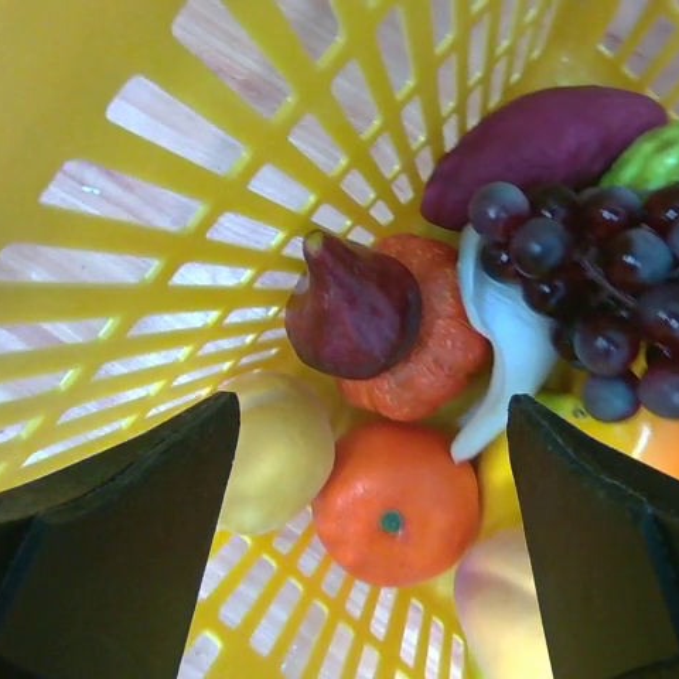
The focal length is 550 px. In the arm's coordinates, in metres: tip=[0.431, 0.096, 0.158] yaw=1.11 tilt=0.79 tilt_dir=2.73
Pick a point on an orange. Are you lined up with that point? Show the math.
Orange: pixel (396, 509)
Where the gripper would land, going straight down: (384, 377)
Error right in the image ≈ 0.003 m
Error up in the image ≈ -0.063 m
Image right, in the arm's axes = (cos(yaw), sin(yaw)) = (cos(1.11), sin(1.11)) = (0.445, 0.896)
Image up, in the arm's axes = (-sin(yaw), cos(yaw)) = (-0.896, 0.445)
Move = error right · image right + error up · image up = 0.003 · (0.445, 0.896) + (-0.063) · (-0.896, 0.445) = (0.058, -0.025) m
Goal = tip + move = (0.431, 0.096) + (0.058, -0.025) = (0.489, 0.071) m
Distance to move = √(0.058² + (-0.025)²) = 0.063 m
Lined up (within 0.02 m)? 0.063 ≥ 0.02, so no
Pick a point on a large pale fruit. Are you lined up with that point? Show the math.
Large pale fruit: pixel (287, 449)
Where the gripper would land, going straight down: (384, 377)
Error right in the image ≈ -0.039 m
Error up in the image ≈ -0.030 m
Image right, in the arm's axes = (cos(yaw), sin(yaw)) = (cos(1.11), sin(1.11)) = (0.445, 0.896)
Image up, in the arm's axes = (-sin(yaw), cos(yaw)) = (-0.896, 0.445)
Move = error right · image right + error up · image up = -0.039 · (0.445, 0.896) + (-0.030) · (-0.896, 0.445) = (0.010, -0.048) m
Goal = tip + move = (0.431, 0.096) + (0.010, -0.048) = (0.441, 0.048) m
Distance to move = √(0.010² + (-0.048)²) = 0.049 m
Lined up (within 0.02 m)? 0.049 ≥ 0.02, so no
